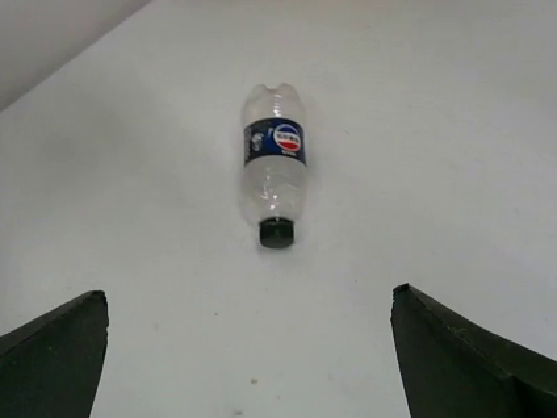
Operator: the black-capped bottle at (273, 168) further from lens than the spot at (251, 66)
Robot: no
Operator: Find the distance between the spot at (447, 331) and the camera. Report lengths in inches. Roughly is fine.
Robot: 4 inches
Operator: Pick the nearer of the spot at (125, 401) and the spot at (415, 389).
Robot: the spot at (415, 389)
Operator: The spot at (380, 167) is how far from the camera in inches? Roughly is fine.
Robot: 19 inches
